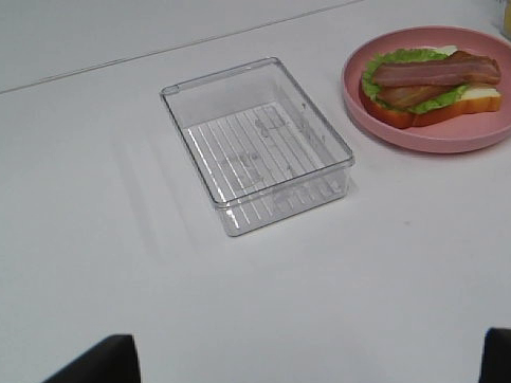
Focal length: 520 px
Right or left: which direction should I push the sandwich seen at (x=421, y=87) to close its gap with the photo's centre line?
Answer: left
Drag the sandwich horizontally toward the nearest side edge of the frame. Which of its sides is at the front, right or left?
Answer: right
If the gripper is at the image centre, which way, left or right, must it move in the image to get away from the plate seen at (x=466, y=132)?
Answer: left
